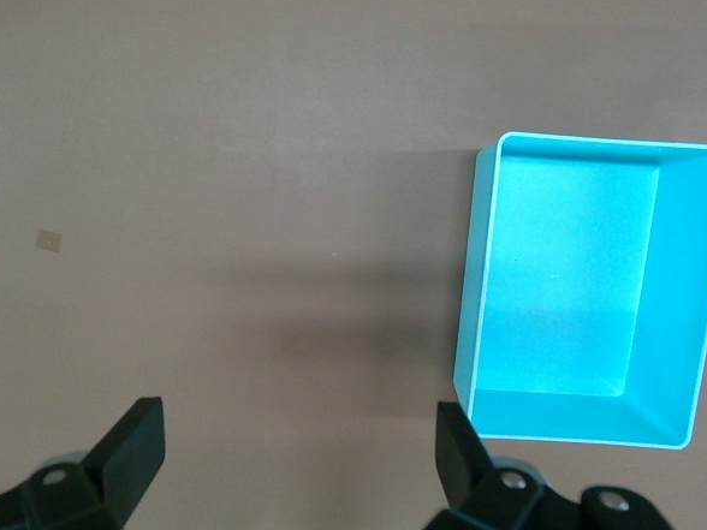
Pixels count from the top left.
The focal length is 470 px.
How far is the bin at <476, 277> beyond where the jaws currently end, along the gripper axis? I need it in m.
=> 0.330
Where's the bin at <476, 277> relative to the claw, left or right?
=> right
